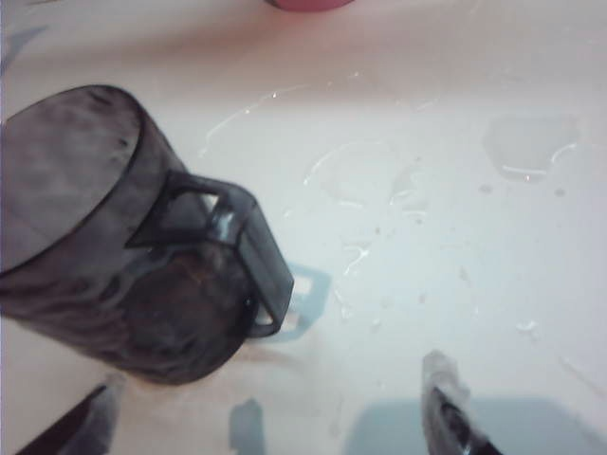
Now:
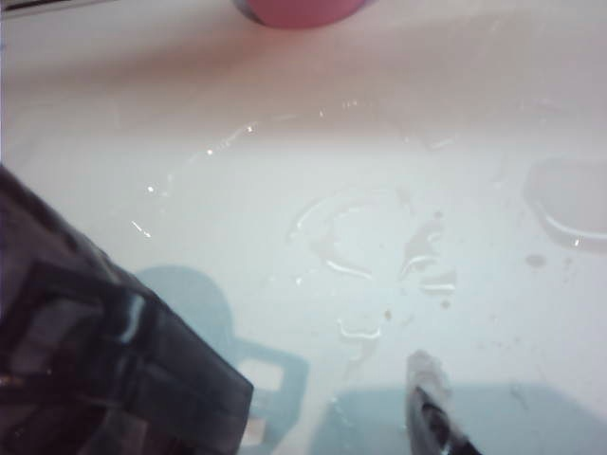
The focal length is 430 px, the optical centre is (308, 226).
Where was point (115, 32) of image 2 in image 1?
[147, 16]
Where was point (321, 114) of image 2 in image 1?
[328, 84]
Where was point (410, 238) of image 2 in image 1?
[396, 177]
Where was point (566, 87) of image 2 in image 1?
[524, 59]
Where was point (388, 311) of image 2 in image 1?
[377, 228]
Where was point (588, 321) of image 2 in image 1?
[519, 228]
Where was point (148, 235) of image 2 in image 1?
hidden
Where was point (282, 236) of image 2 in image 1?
[298, 180]
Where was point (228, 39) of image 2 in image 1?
[248, 21]
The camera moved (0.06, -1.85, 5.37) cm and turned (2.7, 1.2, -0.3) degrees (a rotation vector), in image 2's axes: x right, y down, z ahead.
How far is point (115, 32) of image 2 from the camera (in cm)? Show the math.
Same point in image 1: (147, 16)
Lens distortion: small
Corrected for the turn = (147, 16) rotated by (-2.7, -1.2, 0.3) degrees = (141, 38)
Disparity in x = 141 - 115 = 26 px
Pixels from centre = 141 - 308 = -167 px
Depth = (focal length * move right - pixels from centre * move ahead) / disparity = (430 * 0.06 - (-167) * 5.37) / 26 = (25.8 - (-896.79)) / 26 = 922.59 / 26 = 35.5 cm
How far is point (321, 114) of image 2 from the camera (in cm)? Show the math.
Same point in image 1: (328, 84)
Lens distortion: small
Corrected for the turn = (328, 84) rotated by (-2.7, -1.2, 0.3) degrees = (319, 106)
Disparity in y = 106 - 114 = -8 px, too small to triangulate
Depth by eye: about 22.2 cm
